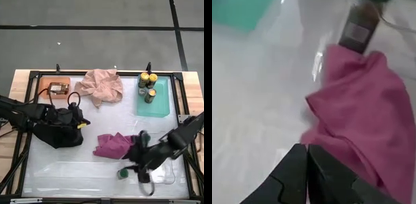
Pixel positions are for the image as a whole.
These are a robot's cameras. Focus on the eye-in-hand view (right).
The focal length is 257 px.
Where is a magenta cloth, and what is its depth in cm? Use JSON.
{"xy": [370, 118], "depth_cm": 29.0}
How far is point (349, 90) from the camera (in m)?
0.331
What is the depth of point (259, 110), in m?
0.329
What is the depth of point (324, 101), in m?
0.318
